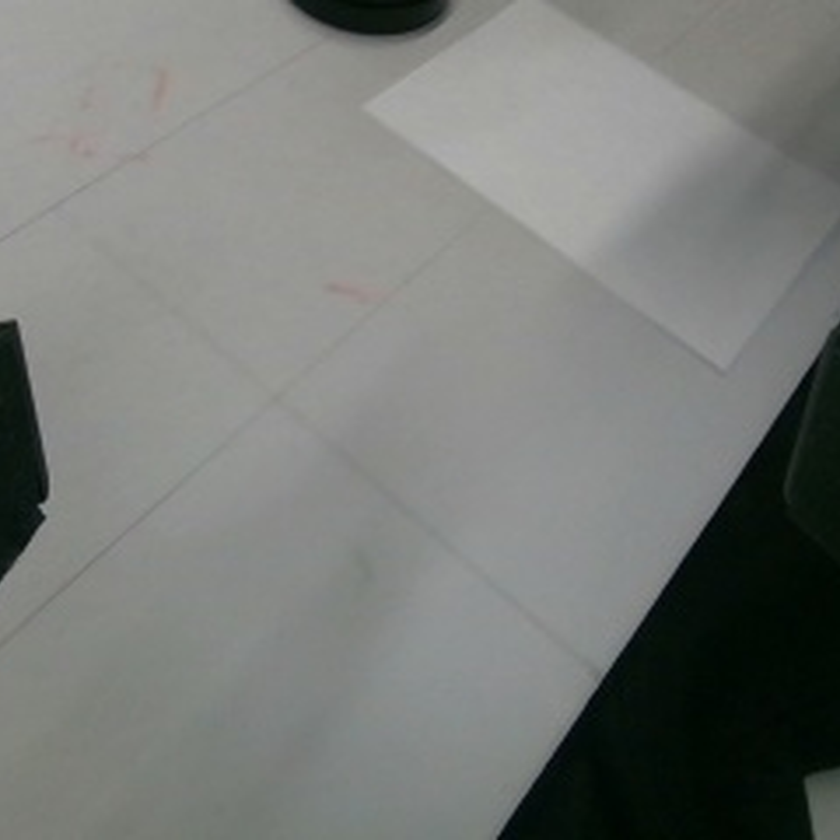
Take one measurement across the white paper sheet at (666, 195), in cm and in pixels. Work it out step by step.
Real size ≈ 14.4 cm
Opposite edges: (460, 46), (789, 284)
Size in pixels = √((789 - 460)² + (284 - 46)²) = 406 px
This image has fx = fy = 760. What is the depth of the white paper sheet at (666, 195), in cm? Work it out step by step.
Depth = focal length · real size / size in pixels = 760 · 14.4 / 406 = 27.0 cm
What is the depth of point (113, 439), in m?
0.194
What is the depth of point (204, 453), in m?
0.195
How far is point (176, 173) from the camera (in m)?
0.238
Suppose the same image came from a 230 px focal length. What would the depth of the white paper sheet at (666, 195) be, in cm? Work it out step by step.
Depth = focal length · real size / size in pixels = 230 · 14.4 / 406 = 8.2 cm
